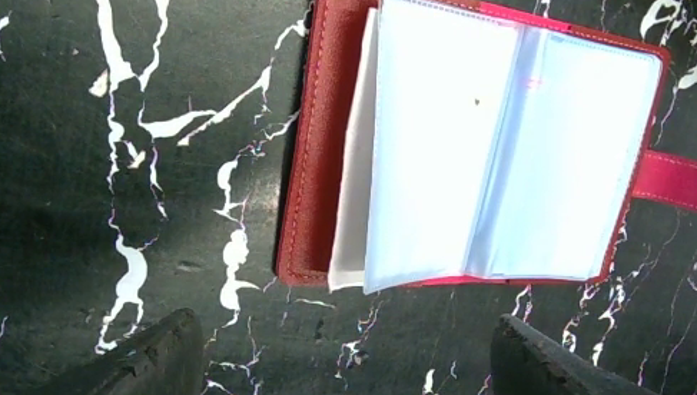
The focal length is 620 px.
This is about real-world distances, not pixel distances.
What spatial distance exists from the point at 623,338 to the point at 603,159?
0.364 feet

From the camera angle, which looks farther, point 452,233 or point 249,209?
point 452,233

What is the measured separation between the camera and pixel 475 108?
218mm

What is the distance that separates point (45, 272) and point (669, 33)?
254 millimetres

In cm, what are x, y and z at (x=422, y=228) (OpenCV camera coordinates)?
(2.6, 1.1, 21.6)

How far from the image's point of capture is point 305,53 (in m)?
0.200

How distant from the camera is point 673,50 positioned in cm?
26.6

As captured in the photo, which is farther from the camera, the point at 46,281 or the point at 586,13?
the point at 586,13

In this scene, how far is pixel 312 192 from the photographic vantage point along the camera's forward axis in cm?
20.9

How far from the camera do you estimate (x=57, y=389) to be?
0.305 feet

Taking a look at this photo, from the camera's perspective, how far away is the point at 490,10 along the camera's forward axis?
21.8cm

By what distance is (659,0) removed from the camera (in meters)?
0.255

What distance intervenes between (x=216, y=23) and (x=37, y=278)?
0.093 meters

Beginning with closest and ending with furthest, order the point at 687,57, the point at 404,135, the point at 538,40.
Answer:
1. the point at 404,135
2. the point at 538,40
3. the point at 687,57

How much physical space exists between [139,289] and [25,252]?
1.38 inches

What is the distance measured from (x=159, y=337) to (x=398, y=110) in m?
0.108

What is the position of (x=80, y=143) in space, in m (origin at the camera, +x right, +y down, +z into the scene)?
(-0.077, -0.015, 0.179)

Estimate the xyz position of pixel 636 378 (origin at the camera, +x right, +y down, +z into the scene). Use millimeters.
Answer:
(155, 97, 323)

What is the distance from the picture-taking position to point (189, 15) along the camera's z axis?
183mm

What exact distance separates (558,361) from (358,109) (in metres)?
0.110

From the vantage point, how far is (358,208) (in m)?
0.202

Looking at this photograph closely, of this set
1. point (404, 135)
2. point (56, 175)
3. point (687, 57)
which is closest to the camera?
point (56, 175)

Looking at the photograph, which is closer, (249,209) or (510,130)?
(249,209)
